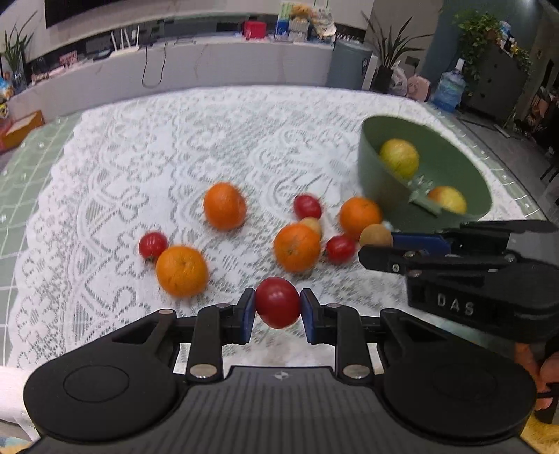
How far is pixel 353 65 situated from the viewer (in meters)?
1.391

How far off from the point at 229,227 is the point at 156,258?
0.259 ft

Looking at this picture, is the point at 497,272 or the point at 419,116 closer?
the point at 497,272

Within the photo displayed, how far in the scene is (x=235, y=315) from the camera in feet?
0.365

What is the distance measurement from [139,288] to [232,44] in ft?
5.419

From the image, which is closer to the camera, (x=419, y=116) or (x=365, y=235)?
(x=365, y=235)

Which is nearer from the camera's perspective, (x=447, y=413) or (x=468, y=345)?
(x=447, y=413)

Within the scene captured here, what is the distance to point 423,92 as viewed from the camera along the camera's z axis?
1.837m

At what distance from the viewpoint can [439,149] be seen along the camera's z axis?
1.114 feet

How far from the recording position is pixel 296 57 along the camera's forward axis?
1.481 meters

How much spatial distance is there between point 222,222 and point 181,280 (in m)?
0.077

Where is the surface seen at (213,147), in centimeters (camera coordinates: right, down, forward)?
(-9.9, -12.7, 36.3)

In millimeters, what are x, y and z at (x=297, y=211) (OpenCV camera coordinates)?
(18, -23, 282)

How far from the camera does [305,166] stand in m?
0.358

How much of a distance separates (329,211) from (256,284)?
129 millimetres

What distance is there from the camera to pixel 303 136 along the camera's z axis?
0.408 metres

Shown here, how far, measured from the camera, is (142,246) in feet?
0.723
